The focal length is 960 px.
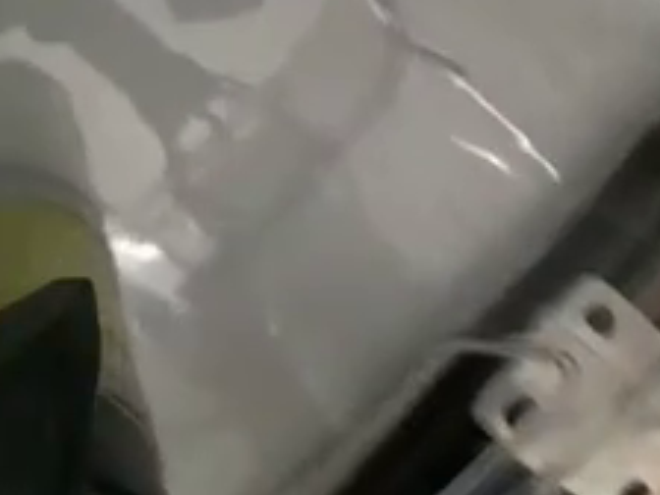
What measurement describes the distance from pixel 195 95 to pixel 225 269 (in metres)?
0.046

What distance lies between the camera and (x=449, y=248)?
259 millimetres

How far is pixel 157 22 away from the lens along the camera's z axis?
0.692 feet

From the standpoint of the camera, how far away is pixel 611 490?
27.9 cm

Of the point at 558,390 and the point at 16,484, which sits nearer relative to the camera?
the point at 16,484

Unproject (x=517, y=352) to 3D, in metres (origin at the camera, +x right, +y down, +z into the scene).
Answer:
(0.050, 0.027, 0.255)

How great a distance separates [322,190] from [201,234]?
32 mm

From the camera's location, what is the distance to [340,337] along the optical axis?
26.0cm

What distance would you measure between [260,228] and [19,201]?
5.8 centimetres

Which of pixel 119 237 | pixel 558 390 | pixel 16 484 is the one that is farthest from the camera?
pixel 558 390

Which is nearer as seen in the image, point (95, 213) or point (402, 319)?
point (95, 213)

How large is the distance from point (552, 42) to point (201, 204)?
0.324ft

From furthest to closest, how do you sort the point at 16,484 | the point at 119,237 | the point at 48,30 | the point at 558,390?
the point at 558,390, the point at 119,237, the point at 48,30, the point at 16,484

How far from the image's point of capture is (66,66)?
0.209 metres

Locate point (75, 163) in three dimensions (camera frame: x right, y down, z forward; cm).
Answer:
(-5.8, -1.9, 21.9)

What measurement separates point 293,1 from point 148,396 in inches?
4.19

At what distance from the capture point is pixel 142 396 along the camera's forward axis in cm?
24.9

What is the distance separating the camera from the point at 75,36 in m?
0.207

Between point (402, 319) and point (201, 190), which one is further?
point (402, 319)

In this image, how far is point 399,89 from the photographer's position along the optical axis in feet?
0.771

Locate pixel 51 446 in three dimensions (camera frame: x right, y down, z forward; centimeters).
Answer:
(-2.7, 1.9, 9.4)

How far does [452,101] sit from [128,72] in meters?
0.081

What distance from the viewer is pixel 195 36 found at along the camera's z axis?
0.704 ft
